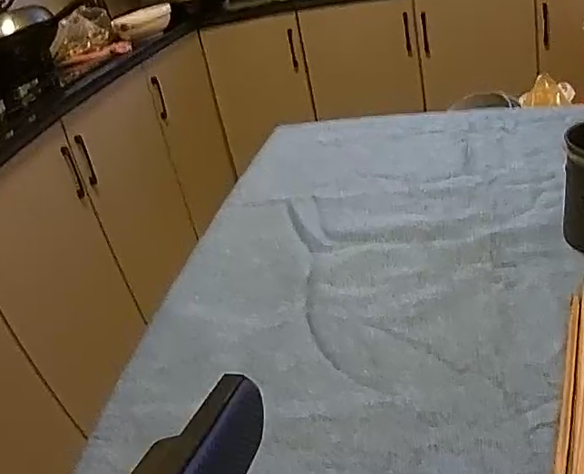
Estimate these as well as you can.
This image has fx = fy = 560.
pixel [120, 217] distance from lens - 1.40 m
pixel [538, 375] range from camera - 0.34 m
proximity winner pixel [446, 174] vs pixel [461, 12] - pixel [446, 174]
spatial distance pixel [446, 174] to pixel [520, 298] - 0.23 m
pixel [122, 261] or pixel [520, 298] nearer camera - pixel [520, 298]
